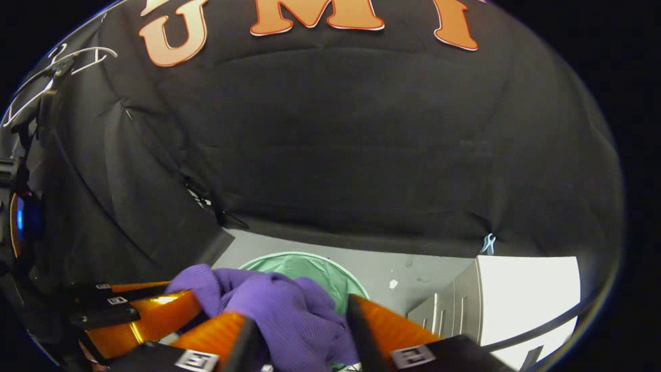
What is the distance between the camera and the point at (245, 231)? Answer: 101.7 cm
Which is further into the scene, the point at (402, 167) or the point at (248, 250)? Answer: The point at (248, 250)
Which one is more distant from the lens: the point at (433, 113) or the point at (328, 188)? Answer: The point at (328, 188)
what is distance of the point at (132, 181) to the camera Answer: 61.7 cm
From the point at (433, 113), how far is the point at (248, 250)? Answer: 98.9 cm
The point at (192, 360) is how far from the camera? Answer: 4.4 cm
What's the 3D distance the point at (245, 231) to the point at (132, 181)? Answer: 63.0 cm
